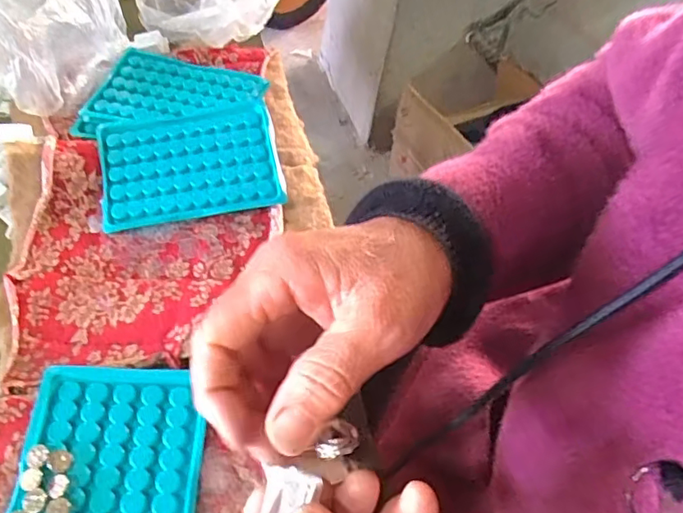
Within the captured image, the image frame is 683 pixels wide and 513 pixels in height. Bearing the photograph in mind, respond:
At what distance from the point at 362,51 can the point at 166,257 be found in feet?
3.785

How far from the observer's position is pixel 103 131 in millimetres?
391

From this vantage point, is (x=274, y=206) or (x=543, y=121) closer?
(x=543, y=121)

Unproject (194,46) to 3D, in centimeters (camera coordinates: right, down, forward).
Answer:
(-13.8, -19.4, 49.9)

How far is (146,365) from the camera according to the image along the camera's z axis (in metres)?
0.302

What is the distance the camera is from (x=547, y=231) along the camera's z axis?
0.980ft

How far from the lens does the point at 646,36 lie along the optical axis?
33.2 centimetres

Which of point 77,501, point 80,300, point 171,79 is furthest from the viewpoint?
point 171,79

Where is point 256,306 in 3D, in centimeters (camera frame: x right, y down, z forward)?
(-3.6, 2.1, 21.9)

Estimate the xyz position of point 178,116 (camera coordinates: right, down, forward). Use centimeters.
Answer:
(-12.8, -10.8, 41.1)

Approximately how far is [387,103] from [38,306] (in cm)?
117.6

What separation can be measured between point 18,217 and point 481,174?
11.81 inches

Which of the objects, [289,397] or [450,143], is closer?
[289,397]

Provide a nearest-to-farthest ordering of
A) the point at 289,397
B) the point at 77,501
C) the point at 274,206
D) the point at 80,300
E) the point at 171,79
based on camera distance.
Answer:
the point at 289,397 → the point at 77,501 → the point at 80,300 → the point at 274,206 → the point at 171,79

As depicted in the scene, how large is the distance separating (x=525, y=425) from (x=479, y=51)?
1.225 m

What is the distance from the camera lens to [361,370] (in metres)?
0.212

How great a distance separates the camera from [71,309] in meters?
0.315

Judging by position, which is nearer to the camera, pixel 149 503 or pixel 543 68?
pixel 149 503

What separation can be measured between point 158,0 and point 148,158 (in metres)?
0.261

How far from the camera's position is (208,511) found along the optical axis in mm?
257

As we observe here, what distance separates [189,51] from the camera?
0.498 metres

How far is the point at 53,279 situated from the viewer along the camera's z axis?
32.8 centimetres

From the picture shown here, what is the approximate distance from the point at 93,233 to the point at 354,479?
252 millimetres
